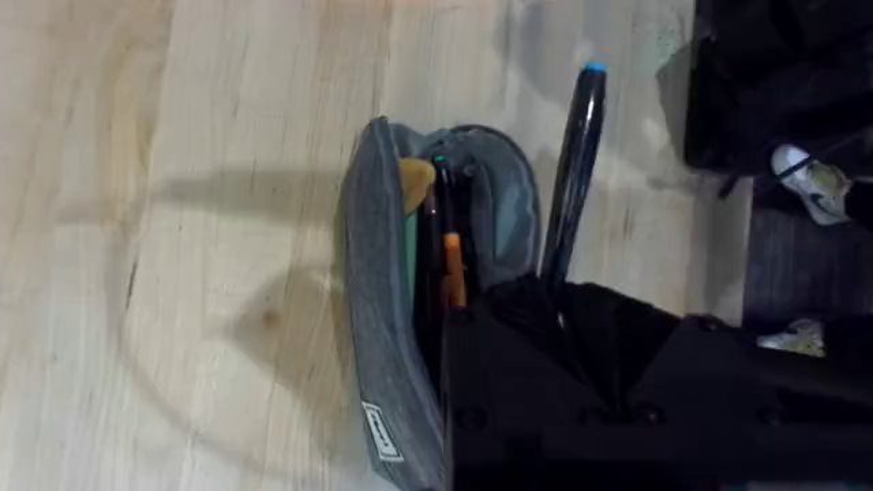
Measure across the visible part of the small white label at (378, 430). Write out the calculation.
Real size ≈ 3.8 cm
Edge pixels: (365, 402), (393, 462)
Size in the image = √((393 − 365)² + (462 − 402)²) = 66 px
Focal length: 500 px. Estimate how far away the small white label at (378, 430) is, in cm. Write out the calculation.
Distance = focal length × real size ÷ size in the image = 500 × 3.8 ÷ 66 = 28.8 cm
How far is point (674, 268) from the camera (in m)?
0.39
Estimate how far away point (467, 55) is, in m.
0.36
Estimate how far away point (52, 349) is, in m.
0.29
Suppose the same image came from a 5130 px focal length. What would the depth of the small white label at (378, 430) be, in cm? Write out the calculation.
Distance = focal length × real size ÷ size in the image = 5130 × 3.8 ÷ 66 = 295.4 cm
